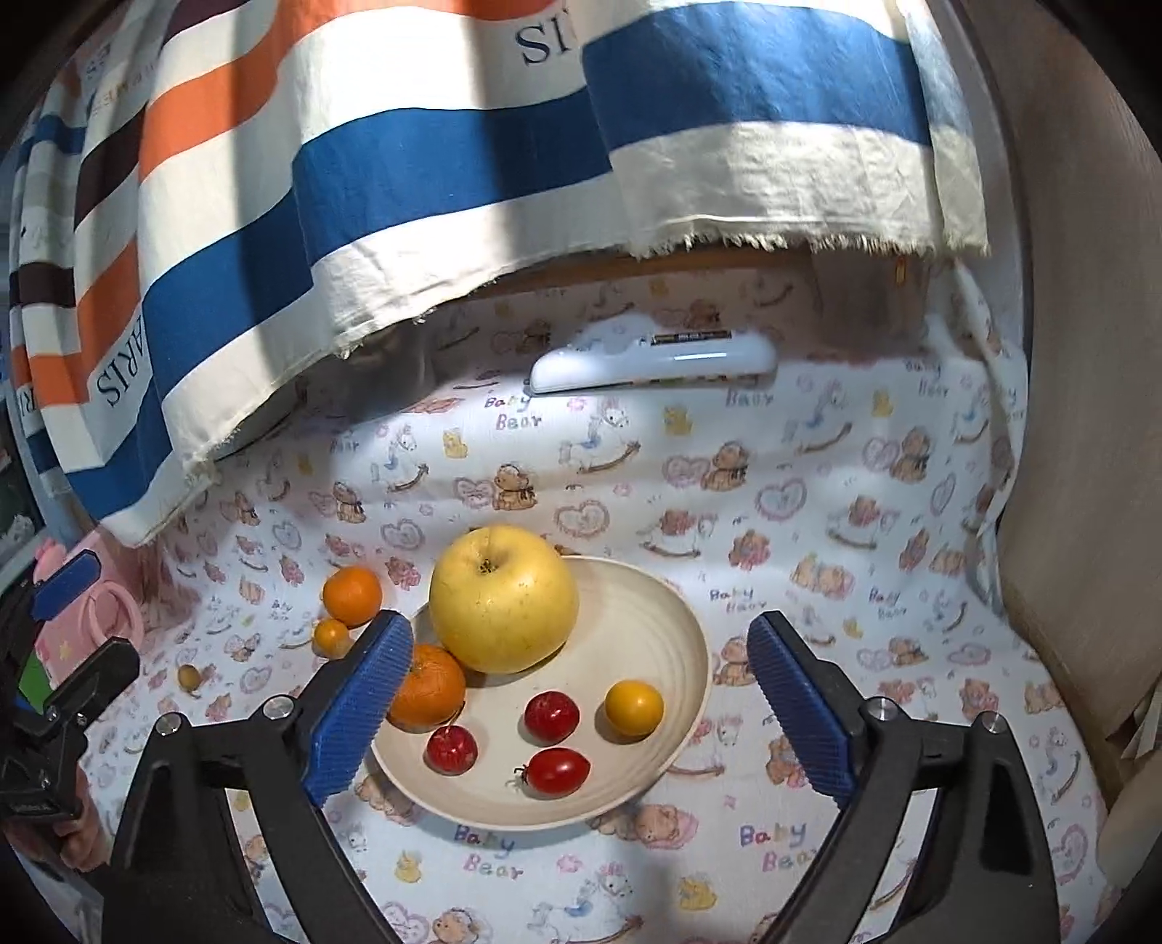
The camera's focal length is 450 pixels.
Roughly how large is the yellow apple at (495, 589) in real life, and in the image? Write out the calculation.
True size ≈ 8.3 cm
Opposite edges: (464, 535), (537, 661)
Size in pixels = √((537 − 464)² + (661 − 535)²) = 146 px
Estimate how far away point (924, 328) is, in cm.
22.6
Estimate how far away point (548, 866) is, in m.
0.15
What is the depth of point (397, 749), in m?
0.20
